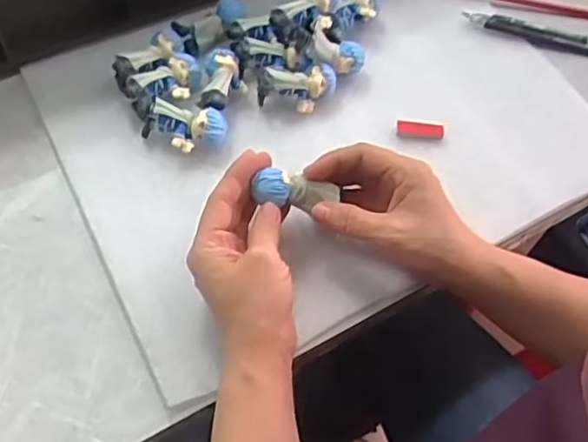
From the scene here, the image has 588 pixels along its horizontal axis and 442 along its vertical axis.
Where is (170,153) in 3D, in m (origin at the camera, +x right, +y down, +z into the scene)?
(-0.093, -0.051, 0.475)

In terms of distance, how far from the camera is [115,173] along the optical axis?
464 mm

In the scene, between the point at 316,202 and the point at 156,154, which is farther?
the point at 156,154

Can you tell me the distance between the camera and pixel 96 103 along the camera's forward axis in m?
0.509

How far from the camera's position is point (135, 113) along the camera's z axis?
0.498 m

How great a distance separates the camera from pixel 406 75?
0.543 metres

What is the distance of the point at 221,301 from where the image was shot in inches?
14.66

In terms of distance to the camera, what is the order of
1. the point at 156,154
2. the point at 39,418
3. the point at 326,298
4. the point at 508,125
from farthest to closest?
the point at 508,125 → the point at 156,154 → the point at 326,298 → the point at 39,418

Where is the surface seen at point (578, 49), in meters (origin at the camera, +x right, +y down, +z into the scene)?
(0.265, -0.159, 0.584)

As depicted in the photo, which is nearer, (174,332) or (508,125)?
(174,332)

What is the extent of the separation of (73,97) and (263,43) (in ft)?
0.524

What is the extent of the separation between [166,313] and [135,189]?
101 mm

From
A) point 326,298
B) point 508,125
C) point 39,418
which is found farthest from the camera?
point 508,125

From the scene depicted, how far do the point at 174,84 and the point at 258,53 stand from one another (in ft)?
0.242

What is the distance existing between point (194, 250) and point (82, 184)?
0.128 metres

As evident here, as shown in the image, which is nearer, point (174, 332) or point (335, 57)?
point (174, 332)

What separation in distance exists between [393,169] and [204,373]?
178 mm

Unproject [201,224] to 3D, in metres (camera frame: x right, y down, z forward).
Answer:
(-0.057, 0.002, 0.388)

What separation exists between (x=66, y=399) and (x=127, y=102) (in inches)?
9.21

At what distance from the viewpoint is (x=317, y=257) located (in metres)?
0.445

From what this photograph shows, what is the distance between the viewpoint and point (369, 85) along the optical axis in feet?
1.732

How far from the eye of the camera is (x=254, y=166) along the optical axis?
1.365 ft

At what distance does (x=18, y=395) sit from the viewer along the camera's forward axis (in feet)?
1.270
